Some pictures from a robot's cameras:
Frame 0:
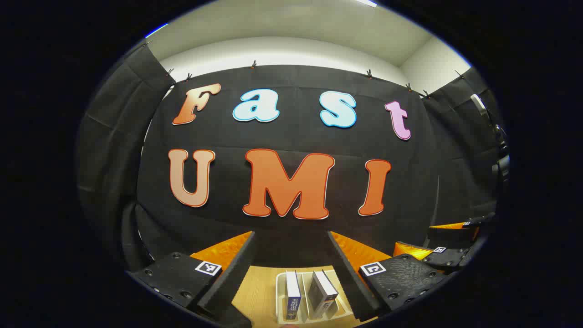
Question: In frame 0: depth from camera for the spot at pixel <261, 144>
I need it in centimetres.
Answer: about 60.1 cm

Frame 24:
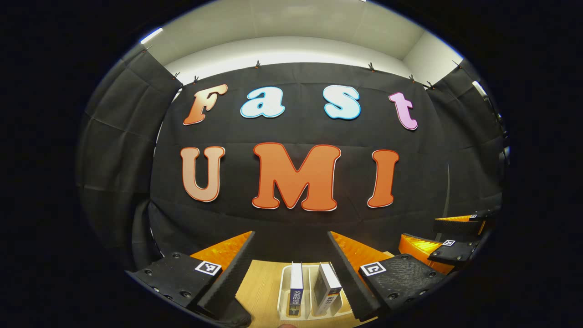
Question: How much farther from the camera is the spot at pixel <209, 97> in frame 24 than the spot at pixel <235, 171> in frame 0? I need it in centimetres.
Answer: 10.8 cm

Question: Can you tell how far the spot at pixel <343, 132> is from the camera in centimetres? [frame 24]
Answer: about 60.3 cm

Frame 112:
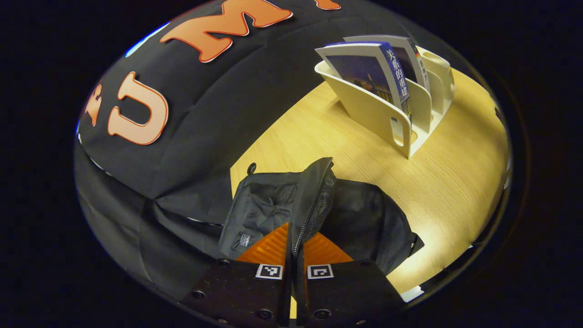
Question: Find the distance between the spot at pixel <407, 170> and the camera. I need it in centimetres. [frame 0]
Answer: about 62.1 cm

